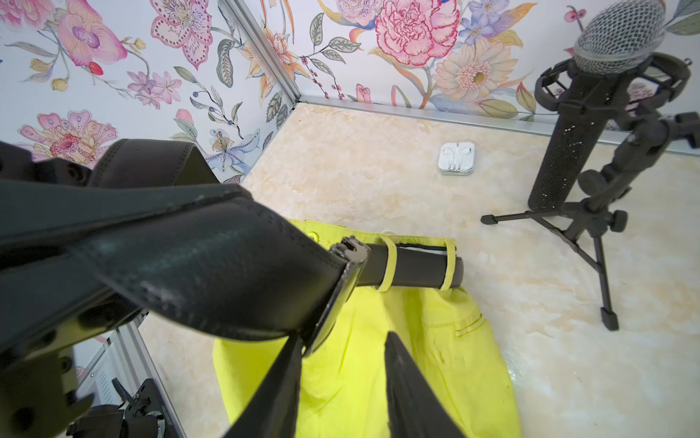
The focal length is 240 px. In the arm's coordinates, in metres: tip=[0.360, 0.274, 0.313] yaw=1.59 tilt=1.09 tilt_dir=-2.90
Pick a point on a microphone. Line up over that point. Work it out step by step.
Microphone: at (623, 34)
Where the gripper would land: (431, 374)
Gap right in the picture ~ 0.206 m
Gap up in the picture ~ 0.200 m
Picture right, in the arm's axes = (cos(yaw), sin(yaw)) = (cos(1.59), sin(1.59)) = (-0.019, 1.000)
Picture up, in the arm's axes = (-sin(yaw), cos(yaw)) = (-1.000, -0.019)
Move = gap right * picture right + gap up * picture up = 0.206 * (-0.019, 1.000) + 0.200 * (-1.000, -0.019) = (-0.204, 0.202) m
Target = tip + move = (0.360, 0.274) + (-0.204, 0.202) = (0.156, 0.476) m
Distance to move = sqrt((-0.204)**2 + 0.202**2) = 0.287 m
Lined up already (within 0.02 m)? 0.287 >= 0.02, so no
